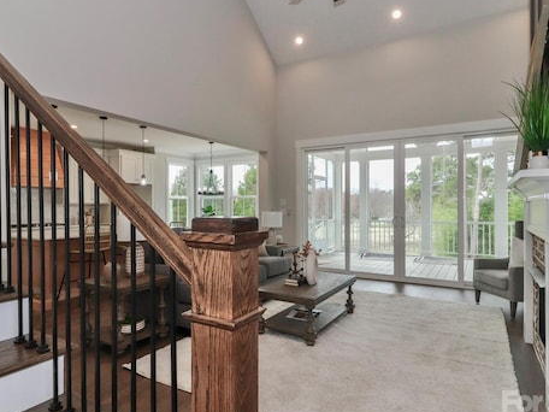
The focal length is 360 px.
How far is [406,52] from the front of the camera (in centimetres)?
603

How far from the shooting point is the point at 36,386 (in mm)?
1230

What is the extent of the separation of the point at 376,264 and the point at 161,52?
189 inches

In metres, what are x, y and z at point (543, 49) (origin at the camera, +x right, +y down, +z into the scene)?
(2.04, -1.20, 2.93)

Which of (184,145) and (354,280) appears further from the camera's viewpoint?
(184,145)

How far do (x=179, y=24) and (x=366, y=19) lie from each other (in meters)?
3.07

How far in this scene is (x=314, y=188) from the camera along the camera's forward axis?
694cm

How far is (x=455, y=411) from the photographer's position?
2315 millimetres

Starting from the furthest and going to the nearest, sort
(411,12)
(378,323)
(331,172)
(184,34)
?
(331,172) > (411,12) > (184,34) > (378,323)

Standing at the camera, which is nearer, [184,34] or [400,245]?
[184,34]

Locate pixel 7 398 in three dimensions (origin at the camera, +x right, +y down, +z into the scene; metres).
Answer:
(-0.92, 0.66, 1.14)

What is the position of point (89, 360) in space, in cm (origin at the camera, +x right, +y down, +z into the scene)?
(-149, 124, 273)

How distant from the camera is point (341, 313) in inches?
156

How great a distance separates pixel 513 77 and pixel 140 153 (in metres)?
6.85

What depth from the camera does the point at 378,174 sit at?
639cm

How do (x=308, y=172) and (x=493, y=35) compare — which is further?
(x=308, y=172)

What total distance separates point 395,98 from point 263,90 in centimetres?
230

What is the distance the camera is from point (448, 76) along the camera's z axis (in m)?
5.76

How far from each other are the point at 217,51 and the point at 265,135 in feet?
6.14

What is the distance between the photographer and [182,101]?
15.1 ft

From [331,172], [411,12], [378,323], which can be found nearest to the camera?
[378,323]

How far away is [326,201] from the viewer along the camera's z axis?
22.7 ft

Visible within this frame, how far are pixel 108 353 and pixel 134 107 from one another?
8.40 ft
